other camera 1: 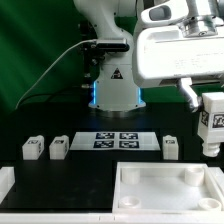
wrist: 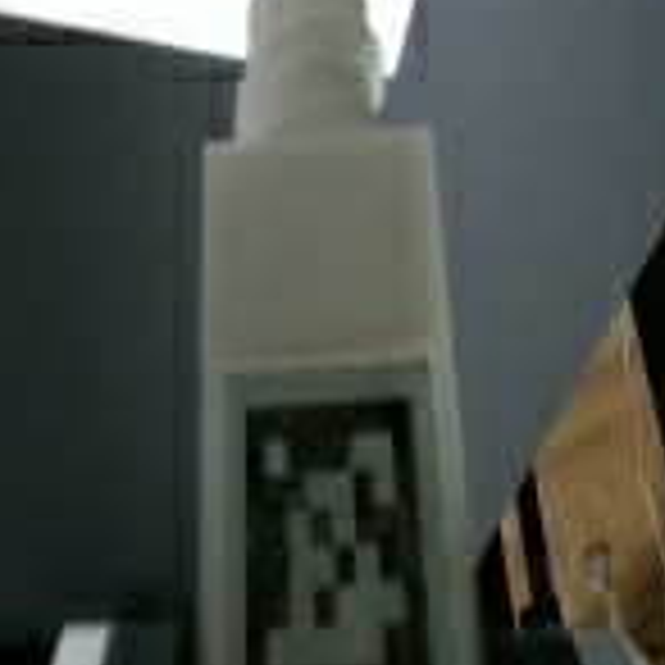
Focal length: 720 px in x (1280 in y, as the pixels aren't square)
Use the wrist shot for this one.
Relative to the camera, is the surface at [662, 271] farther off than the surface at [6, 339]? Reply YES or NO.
YES
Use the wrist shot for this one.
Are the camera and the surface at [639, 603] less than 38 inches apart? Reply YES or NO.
NO
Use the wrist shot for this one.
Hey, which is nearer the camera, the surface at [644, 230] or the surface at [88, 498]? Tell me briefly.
The nearer one is the surface at [644, 230].
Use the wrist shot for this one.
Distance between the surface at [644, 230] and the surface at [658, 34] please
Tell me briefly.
It's about 2.6 inches.
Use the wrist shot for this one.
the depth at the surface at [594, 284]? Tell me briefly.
I'd estimate 13.3 inches.
